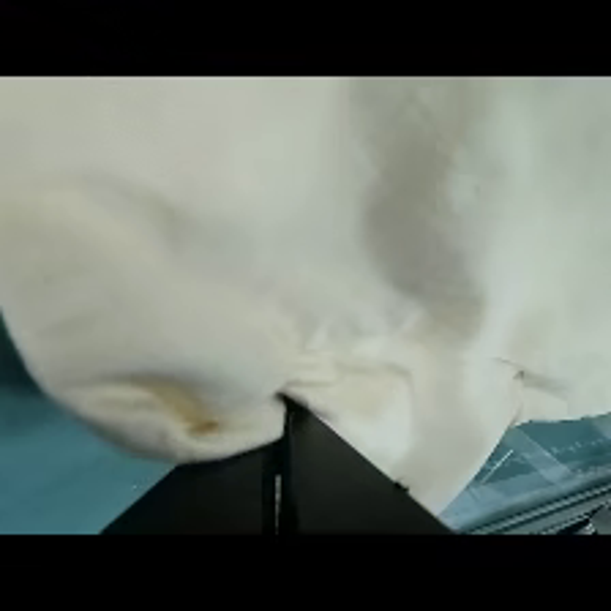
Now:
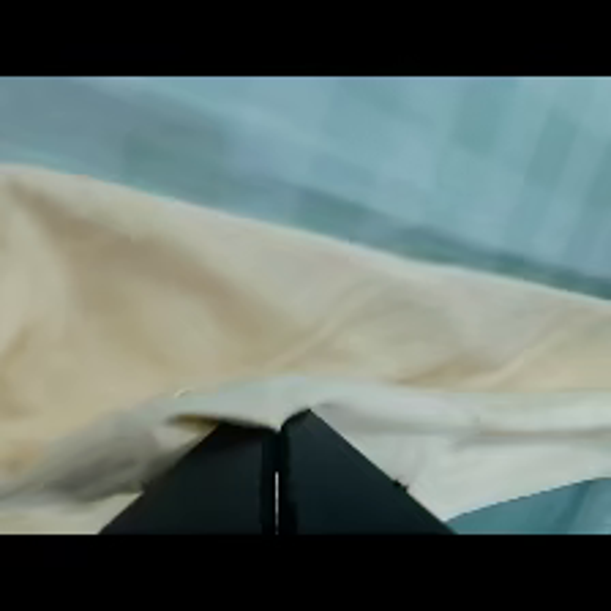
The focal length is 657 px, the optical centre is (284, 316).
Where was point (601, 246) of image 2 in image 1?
out of view
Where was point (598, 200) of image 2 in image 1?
out of view
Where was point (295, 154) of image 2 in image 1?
out of view
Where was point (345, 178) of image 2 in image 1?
out of view
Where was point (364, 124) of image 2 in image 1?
out of view
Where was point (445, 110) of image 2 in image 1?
out of view
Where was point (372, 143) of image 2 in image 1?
out of view
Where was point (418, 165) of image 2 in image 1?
out of view
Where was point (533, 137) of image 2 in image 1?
out of view
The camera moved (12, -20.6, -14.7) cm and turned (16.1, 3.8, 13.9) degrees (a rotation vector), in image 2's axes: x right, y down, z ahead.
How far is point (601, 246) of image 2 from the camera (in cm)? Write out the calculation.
Match in image 1: out of view, so can't triangulate
Depth by eye ≈ 44.4 cm
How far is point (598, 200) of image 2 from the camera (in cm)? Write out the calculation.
Match in image 1: out of view, so can't triangulate
Depth by eye ≈ 41.7 cm
